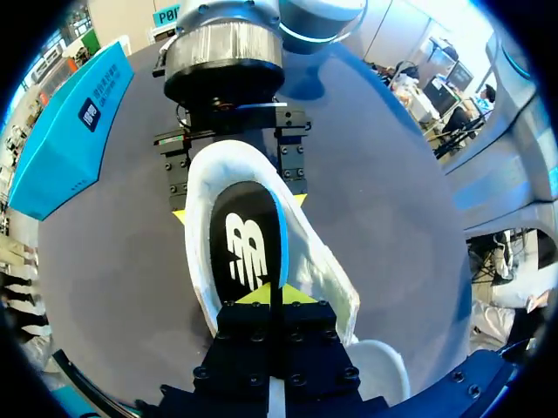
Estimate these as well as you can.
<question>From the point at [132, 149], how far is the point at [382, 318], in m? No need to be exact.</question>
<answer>Estimated: 0.44 m.</answer>
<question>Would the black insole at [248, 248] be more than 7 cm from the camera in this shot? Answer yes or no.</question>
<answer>yes</answer>
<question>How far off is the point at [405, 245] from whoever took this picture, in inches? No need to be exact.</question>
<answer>It's 8 in away.</answer>
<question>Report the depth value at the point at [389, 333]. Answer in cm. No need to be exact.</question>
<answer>Roughly 18 cm.</answer>
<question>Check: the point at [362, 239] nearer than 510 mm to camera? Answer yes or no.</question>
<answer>yes</answer>
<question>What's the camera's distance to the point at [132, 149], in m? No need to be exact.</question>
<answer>Somewhere near 0.22 m.</answer>
